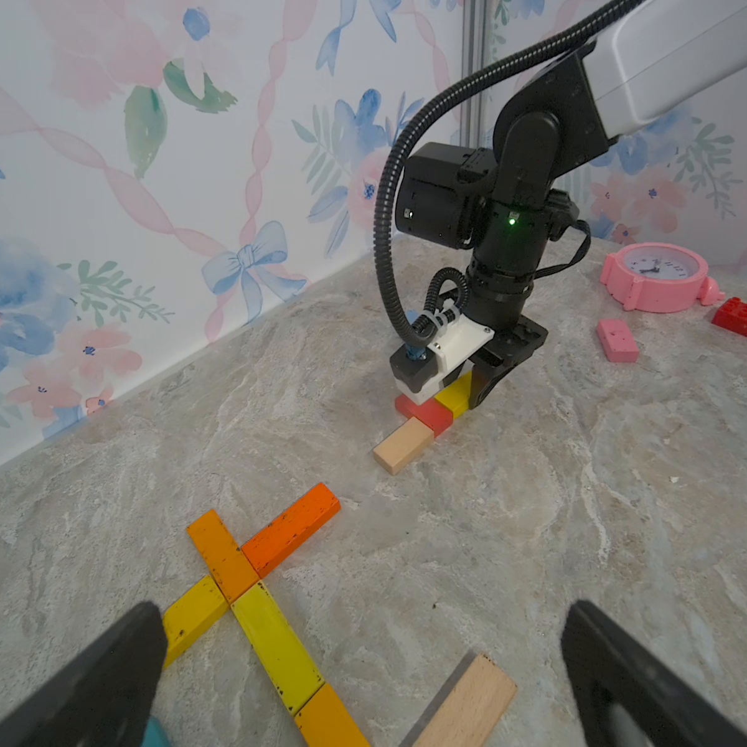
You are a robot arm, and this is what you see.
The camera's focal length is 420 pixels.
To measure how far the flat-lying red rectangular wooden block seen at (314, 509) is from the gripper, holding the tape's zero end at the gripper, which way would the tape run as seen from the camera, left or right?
left
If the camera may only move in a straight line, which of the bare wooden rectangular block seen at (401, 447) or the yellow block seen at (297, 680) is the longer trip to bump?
the bare wooden rectangular block
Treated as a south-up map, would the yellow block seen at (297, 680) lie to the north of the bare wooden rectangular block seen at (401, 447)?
yes
